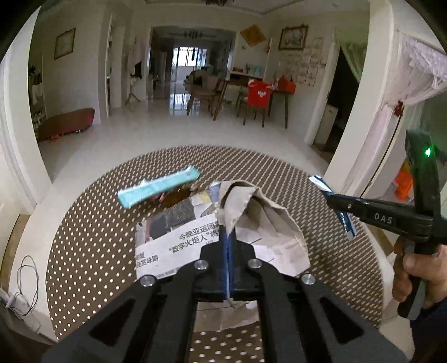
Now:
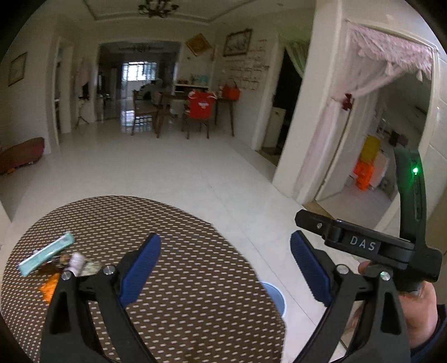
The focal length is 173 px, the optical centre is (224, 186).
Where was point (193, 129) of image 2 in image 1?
[249, 117]
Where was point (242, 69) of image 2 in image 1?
[298, 64]
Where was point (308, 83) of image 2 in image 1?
[364, 86]
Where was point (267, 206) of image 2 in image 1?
hidden
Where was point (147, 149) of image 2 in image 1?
[204, 130]
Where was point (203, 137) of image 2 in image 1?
[258, 125]
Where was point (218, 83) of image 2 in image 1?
[273, 75]
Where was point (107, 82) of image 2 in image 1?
[157, 65]
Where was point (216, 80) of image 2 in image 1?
[271, 72]
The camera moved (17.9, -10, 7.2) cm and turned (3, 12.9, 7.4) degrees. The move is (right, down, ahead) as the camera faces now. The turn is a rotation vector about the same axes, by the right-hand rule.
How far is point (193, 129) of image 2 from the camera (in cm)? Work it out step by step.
Match in image 1: (249, 117)
Lens distortion: too large to triangulate
Depth by eye ≈ 329.2 cm
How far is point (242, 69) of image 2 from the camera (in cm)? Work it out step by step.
Match in image 1: (298, 64)
Lens distortion: too large to triangulate
Depth by eye ≈ 272.3 cm
